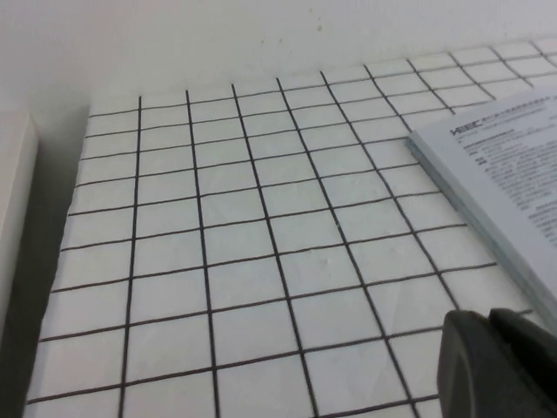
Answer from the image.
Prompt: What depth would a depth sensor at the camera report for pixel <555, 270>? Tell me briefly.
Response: The camera is 12.9 inches from pixel <555, 270>.

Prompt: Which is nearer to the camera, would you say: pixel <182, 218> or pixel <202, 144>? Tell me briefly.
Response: Pixel <182, 218>, by the look of it.

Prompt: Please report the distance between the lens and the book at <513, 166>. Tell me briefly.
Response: It's 16.4 inches away.

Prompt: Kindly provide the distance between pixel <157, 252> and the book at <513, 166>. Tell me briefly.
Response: Roughly 11.1 inches.

